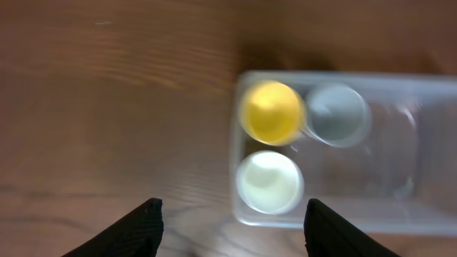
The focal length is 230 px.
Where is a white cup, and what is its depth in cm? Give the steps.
Position in the image: (270, 185)
Edge pixels: (235, 182), (303, 182)
Span in the image = 303 − 235 = 68 px
True span ≈ 8.3 cm
Depth = focal length × true span / span in the image = 230 × 8.3 / 68 = 28.1 cm
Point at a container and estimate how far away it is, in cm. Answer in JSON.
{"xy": [384, 179], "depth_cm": 37.7}
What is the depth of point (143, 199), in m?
0.372
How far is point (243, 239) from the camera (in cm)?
37.3
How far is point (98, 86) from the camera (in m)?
0.373
